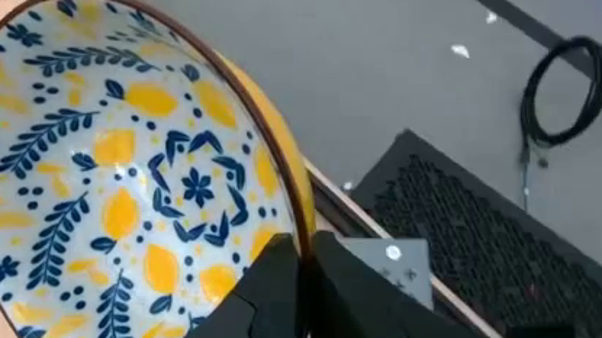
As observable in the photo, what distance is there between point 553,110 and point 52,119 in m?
1.48

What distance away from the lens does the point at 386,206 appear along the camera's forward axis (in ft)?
2.36

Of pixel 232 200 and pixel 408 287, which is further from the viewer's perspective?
pixel 408 287

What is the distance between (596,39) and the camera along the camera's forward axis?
1500 millimetres

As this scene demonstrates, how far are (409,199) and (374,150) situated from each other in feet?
2.12

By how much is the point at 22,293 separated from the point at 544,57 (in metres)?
1.53

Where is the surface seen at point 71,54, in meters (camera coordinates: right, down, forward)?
(-0.072, -0.036, 0.140)

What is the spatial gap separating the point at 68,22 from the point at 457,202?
0.67 m

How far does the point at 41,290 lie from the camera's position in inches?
6.00

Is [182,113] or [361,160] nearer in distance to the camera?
[182,113]

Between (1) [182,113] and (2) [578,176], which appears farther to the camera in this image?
(2) [578,176]

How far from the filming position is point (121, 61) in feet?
0.47

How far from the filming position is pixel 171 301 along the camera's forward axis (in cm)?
15.4

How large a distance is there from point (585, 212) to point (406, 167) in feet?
2.62

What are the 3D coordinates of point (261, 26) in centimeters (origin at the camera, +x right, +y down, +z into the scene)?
(-13.1, -46.5, 153.2)

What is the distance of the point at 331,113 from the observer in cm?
140.7

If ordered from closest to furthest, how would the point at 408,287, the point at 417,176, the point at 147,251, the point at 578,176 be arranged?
the point at 147,251 < the point at 408,287 < the point at 417,176 < the point at 578,176

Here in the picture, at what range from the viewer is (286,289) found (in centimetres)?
7.6

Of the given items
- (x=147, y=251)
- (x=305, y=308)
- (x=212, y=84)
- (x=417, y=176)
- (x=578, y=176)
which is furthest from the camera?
(x=578, y=176)

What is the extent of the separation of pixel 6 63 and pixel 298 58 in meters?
1.38

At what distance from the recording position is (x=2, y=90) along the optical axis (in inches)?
5.61

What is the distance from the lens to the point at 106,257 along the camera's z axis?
159 mm

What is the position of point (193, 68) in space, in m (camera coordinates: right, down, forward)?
(-0.031, -0.029, 0.134)
